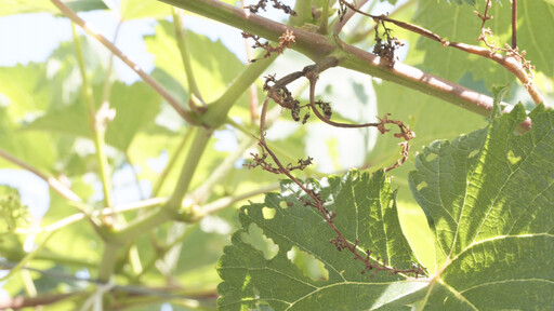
Longest side of the dried flower cluster at (267, 46) — how long? Use a full sentence. -> From one end to the other, the dried flower cluster at (267, 46) is roughly 2.2 cm.
what is distance of the vine stem at (95, 124) to the camera
Use a full sentence. -> The depth of the vine stem at (95, 124) is 63.8 cm.
How far from the camera would you say the dried flower cluster at (267, 46) is? Use a full sentence. -> From where the picture was taken, the dried flower cluster at (267, 46) is about 45.3 cm away.
